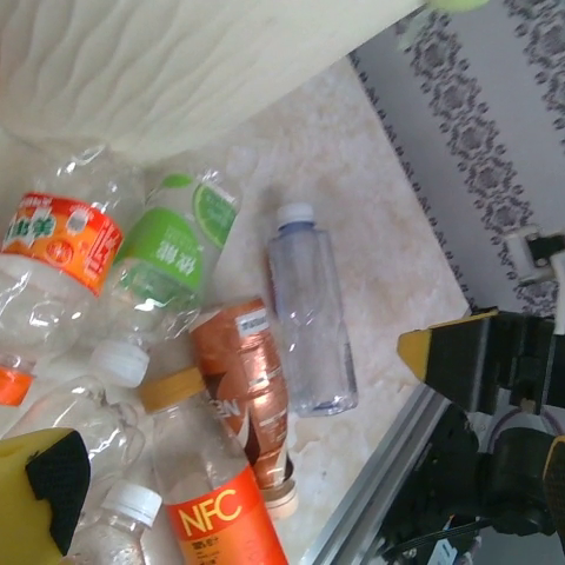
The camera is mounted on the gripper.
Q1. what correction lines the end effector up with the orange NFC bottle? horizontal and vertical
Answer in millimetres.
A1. Left: 57mm, down: 171mm

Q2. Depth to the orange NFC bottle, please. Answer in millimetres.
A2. 272mm

